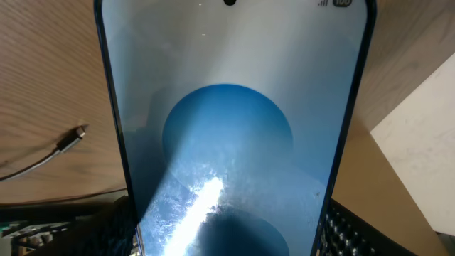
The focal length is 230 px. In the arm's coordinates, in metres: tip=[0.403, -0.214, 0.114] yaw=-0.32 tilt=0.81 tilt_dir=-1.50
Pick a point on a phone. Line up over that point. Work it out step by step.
Phone: at (234, 72)
Spot straight below the gripper: (227, 210)
Gap right in the picture ≈ 0.016 m
Gap up in the picture ≈ 0.043 m
Picture right, in the arm's axes = (cos(yaw), sin(yaw)) = (cos(-0.32), sin(-0.32)) = (0.949, -0.315)
Picture up, in the arm's axes = (-sin(yaw), cos(yaw)) = (0.315, 0.949)
Move = gap right × picture right + gap up × picture up = 0.016 × (0.949, -0.315) + 0.043 × (0.315, 0.949) = (0.029, 0.036) m
New position = tip + move = (0.403, -0.214) + (0.029, 0.036) = (0.432, -0.178) m
Distance to move = √(0.029² + 0.036²) = 0.046 m
Lined up to begin with (within 0.02 m)? 0.046 ≥ 0.02, so no
